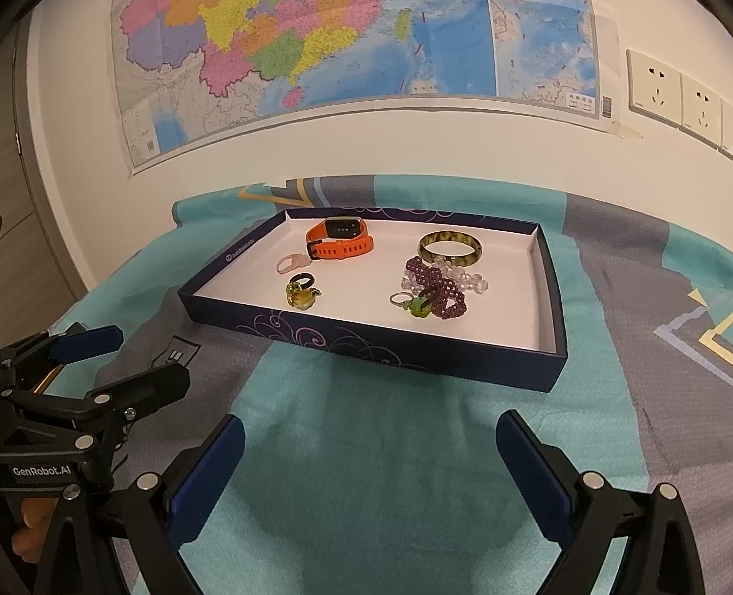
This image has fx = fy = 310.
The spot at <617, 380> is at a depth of 149 mm.
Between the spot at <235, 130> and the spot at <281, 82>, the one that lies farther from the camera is the spot at <235, 130>.
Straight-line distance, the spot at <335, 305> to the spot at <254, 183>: 349 mm.
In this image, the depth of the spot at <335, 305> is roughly 244 mm.
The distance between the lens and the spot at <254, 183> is 477 mm.
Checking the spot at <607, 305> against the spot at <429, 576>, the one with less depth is the spot at <429, 576>.
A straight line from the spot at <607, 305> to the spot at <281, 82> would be 487 mm long.
